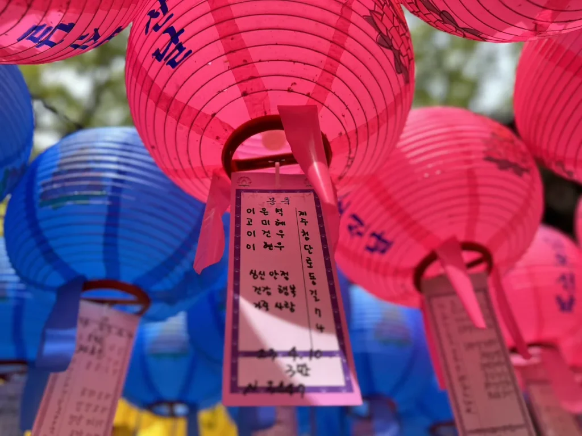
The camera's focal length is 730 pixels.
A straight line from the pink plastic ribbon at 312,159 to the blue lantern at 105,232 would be 31.2 cm long.
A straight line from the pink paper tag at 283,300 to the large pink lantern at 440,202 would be 31.2 cm long.
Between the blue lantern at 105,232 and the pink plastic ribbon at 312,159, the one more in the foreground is the pink plastic ribbon.
